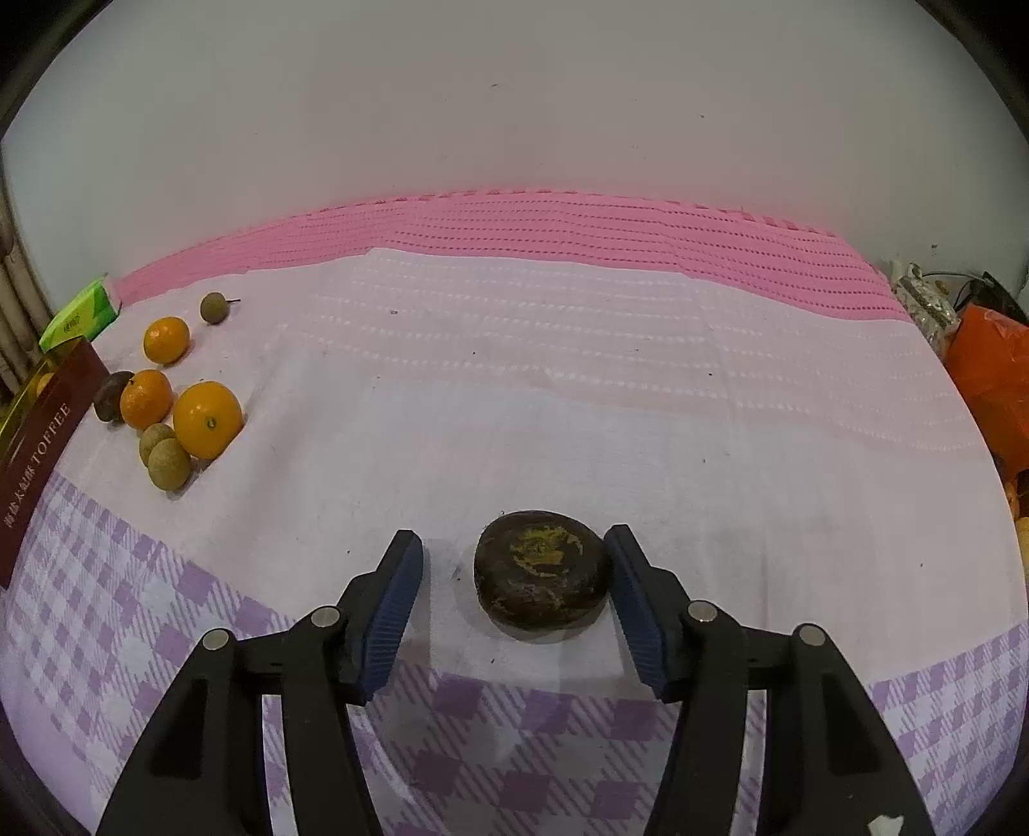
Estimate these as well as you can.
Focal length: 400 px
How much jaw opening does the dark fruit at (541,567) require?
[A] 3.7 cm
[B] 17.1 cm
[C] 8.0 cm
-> A
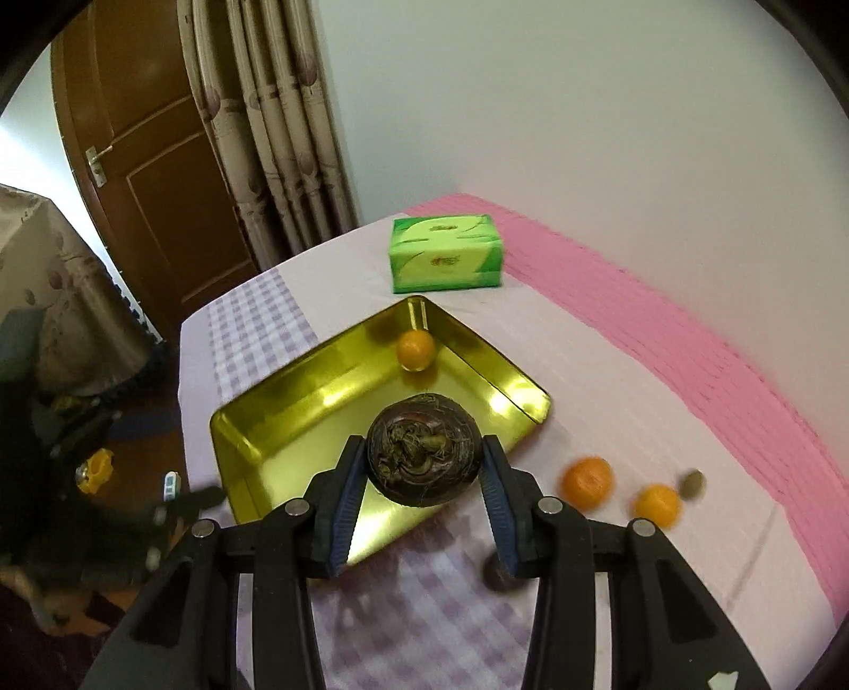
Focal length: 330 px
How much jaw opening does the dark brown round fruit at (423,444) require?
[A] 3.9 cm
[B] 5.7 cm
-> A
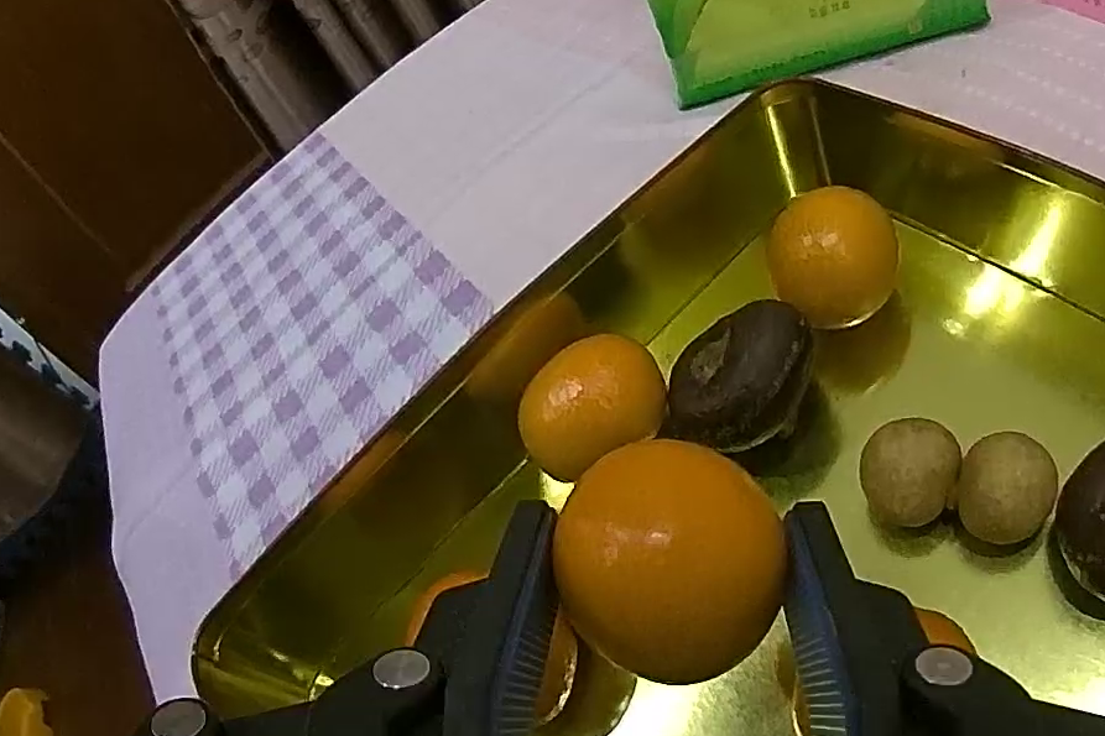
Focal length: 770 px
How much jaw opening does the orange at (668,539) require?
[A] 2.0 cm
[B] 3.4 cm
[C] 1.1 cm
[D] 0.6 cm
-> B
